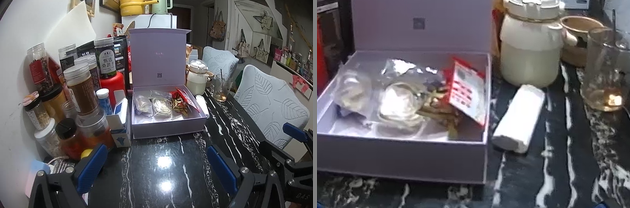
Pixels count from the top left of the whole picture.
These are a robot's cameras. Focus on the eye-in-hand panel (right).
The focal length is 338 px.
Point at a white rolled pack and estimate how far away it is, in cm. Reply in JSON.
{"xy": [520, 118], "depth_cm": 43.8}
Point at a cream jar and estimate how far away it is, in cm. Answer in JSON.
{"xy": [531, 47], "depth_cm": 48.1}
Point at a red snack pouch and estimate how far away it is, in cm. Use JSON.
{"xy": [466, 89], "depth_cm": 42.1}
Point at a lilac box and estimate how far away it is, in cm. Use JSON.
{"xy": [391, 149], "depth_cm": 35.5}
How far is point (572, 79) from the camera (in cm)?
56.7
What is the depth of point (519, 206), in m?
0.343
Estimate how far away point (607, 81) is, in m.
0.457
